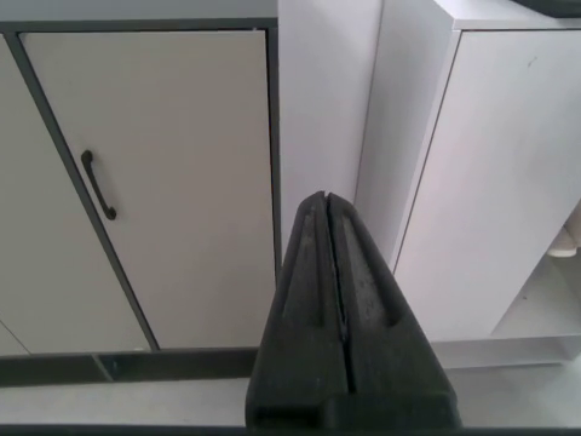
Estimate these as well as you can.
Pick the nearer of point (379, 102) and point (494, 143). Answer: Point (494, 143).
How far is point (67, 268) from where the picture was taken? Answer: Approximately 61.1 centimeters.
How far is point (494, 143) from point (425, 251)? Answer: Approximately 19.8 centimeters.
